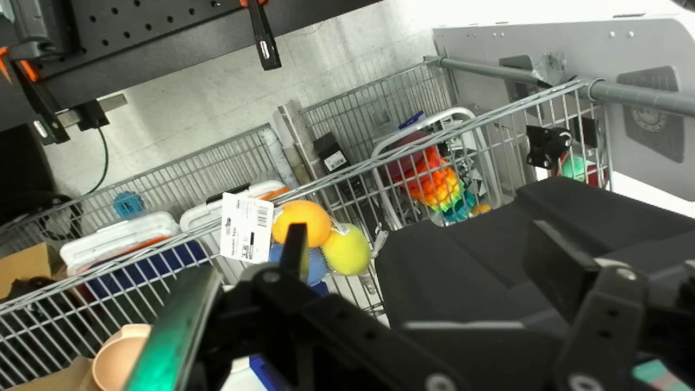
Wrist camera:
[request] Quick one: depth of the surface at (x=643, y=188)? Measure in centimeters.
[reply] 67 centimeters
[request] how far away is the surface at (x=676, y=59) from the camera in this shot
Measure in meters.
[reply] 0.46 meters
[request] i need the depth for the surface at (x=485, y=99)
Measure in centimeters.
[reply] 101 centimeters
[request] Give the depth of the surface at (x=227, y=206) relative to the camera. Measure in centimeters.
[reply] 57 centimeters
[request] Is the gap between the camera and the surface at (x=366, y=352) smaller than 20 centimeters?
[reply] yep
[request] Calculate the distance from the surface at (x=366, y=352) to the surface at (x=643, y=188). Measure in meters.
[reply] 0.77 meters
